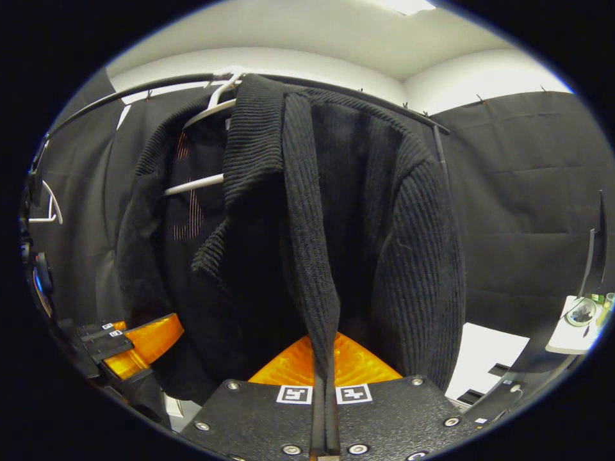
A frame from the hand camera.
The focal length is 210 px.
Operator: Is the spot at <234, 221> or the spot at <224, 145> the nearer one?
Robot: The spot at <234, 221>.
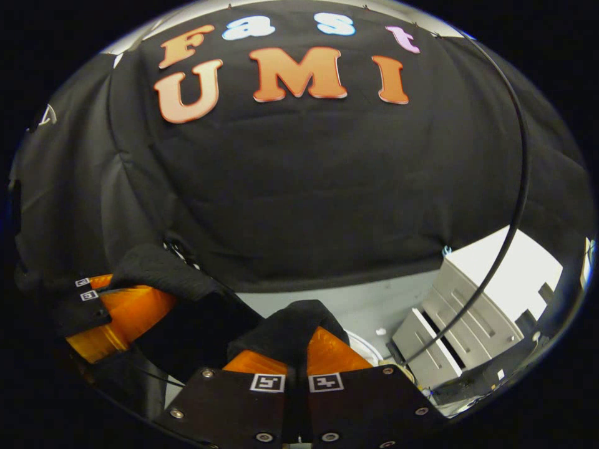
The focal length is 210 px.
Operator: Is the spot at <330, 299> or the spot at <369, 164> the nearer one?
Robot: The spot at <369, 164>.
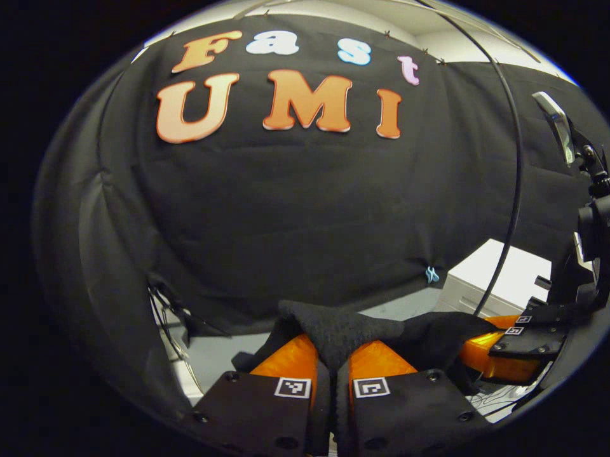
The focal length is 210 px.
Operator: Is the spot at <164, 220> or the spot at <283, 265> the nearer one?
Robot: The spot at <164, 220>.
